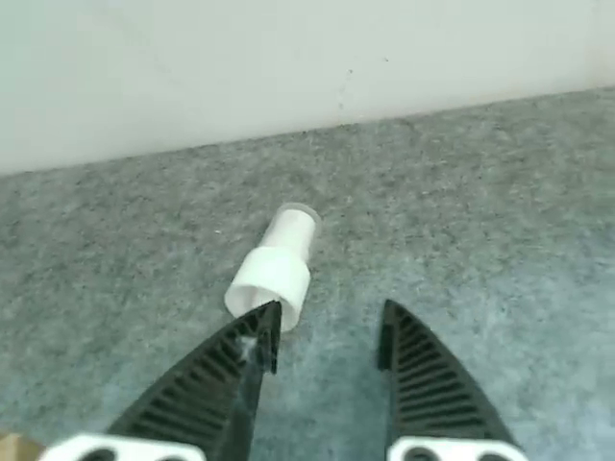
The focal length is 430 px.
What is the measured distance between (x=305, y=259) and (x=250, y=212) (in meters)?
0.042

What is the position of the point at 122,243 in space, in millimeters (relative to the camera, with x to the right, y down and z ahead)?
(-79, 5, 175)

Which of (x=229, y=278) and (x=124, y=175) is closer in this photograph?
(x=229, y=278)

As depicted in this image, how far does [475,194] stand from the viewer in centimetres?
17.3

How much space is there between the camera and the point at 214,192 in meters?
0.191

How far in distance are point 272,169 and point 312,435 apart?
0.117 m

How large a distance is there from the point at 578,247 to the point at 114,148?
21.3 centimetres

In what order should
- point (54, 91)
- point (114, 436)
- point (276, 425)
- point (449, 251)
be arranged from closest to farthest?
point (114, 436)
point (276, 425)
point (449, 251)
point (54, 91)

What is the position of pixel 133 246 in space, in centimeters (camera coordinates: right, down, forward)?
(-7.4, 0.6, 17.3)

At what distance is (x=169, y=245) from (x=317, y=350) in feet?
0.248

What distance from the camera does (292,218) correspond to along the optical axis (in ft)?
0.533

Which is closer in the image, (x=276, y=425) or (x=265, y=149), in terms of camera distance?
(x=276, y=425)

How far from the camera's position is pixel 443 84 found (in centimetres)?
22.1

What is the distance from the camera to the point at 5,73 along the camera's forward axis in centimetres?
19.0

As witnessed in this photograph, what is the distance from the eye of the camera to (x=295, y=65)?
0.205 m

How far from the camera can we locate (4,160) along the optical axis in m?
0.219

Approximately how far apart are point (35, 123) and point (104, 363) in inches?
5.31

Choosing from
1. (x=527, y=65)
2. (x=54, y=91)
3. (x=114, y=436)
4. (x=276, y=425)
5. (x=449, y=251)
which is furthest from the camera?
(x=527, y=65)

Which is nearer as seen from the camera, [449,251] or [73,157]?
[449,251]

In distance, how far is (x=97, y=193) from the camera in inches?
7.89

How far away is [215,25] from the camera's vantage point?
7.43 inches

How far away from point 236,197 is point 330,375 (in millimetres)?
89

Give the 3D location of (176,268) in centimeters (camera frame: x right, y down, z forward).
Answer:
(-5.3, 1.4, 16.3)
